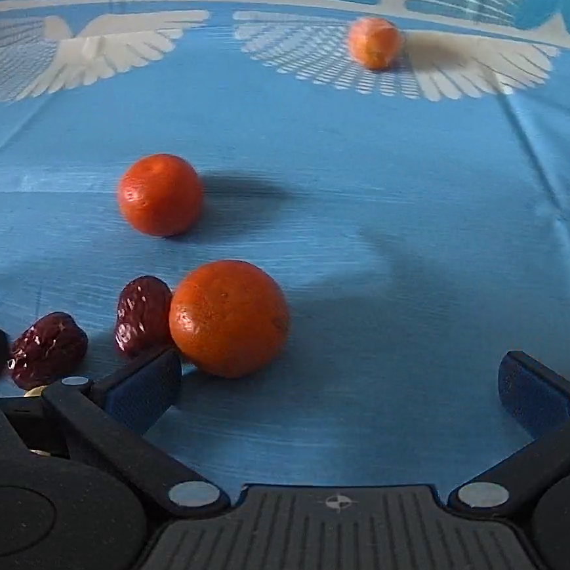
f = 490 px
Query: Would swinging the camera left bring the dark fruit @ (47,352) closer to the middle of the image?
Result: Yes
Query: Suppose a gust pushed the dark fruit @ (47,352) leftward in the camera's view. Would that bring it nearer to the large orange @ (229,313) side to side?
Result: No
